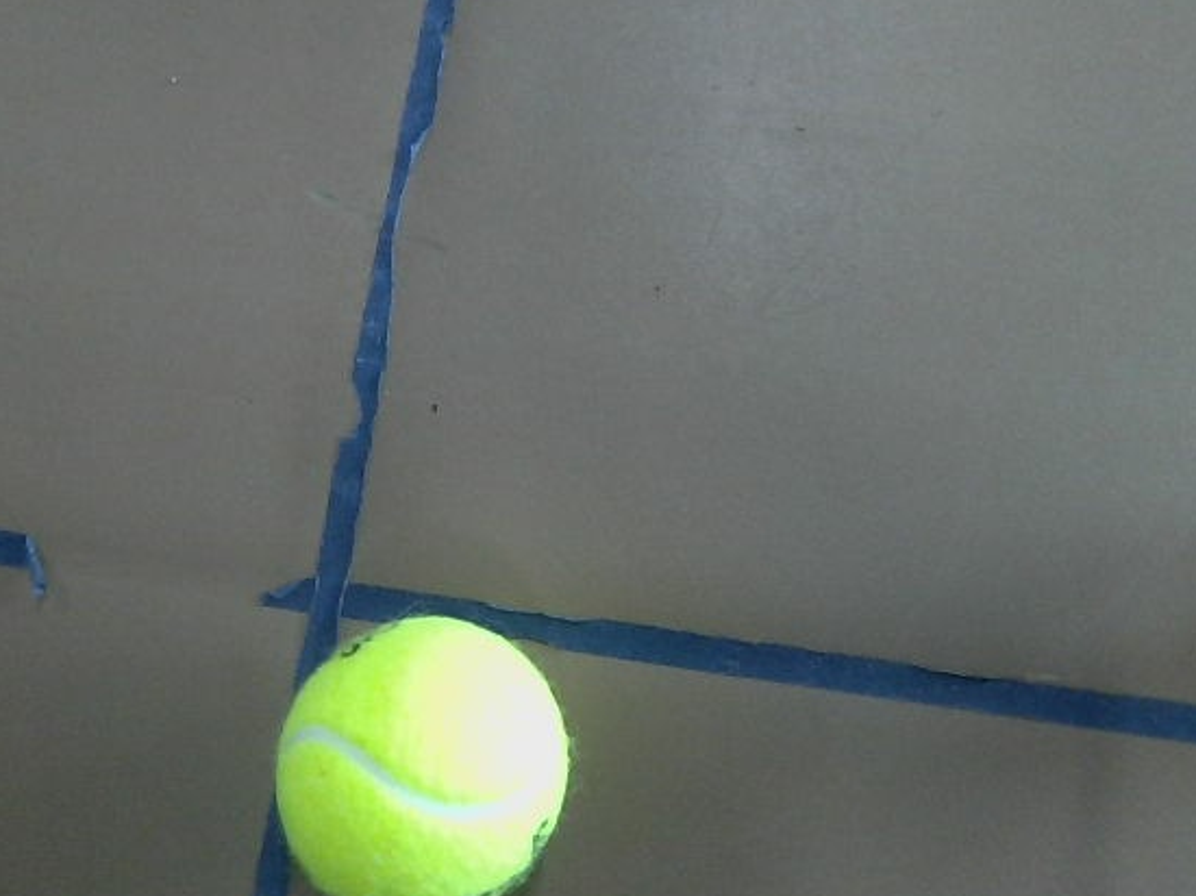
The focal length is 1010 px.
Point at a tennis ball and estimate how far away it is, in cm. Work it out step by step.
Pixel: (425, 742)
Opposite edges: (288, 839), (555, 705)
Apparent size = sqrt((555 - 288)^2 + (839 - 705)^2) = 299 px
Actual size: about 6.6 cm
Distance = focal length * actual size / apparent size = 1010 * 6.6 / 299 = 22.3 cm
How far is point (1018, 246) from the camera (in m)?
0.29
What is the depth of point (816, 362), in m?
0.29
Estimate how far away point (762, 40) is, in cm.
31.3
